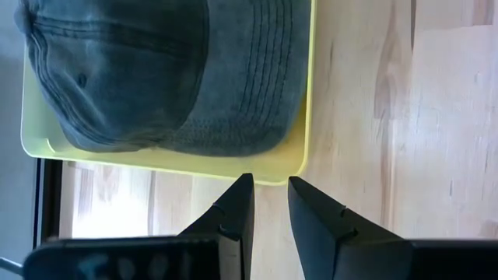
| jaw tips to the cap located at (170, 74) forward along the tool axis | 8.6cm |
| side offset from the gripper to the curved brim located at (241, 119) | Left 1.8cm |
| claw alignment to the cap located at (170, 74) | Left 6.8cm, up 4.0cm |
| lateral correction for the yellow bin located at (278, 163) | Right |
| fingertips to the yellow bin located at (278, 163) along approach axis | 9.1cm |
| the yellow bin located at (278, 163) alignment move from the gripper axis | Right 1.2cm, down 3.1cm |
